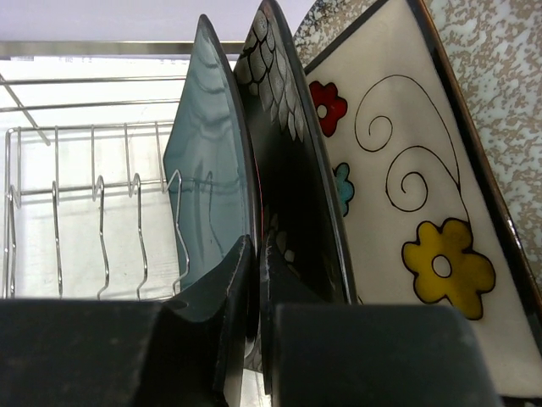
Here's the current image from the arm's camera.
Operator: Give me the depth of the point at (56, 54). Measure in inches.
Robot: 9.6 inches, roughly.
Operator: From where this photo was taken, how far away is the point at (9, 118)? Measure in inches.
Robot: 12.9 inches, roughly.
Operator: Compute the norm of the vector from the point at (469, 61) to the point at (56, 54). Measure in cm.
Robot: 27.5 centimetres or so.
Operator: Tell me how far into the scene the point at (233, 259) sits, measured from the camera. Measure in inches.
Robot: I'd estimate 4.5 inches.
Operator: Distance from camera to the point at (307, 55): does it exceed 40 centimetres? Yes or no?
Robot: no
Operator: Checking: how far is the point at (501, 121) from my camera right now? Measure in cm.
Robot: Approximately 16.1 centimetres.
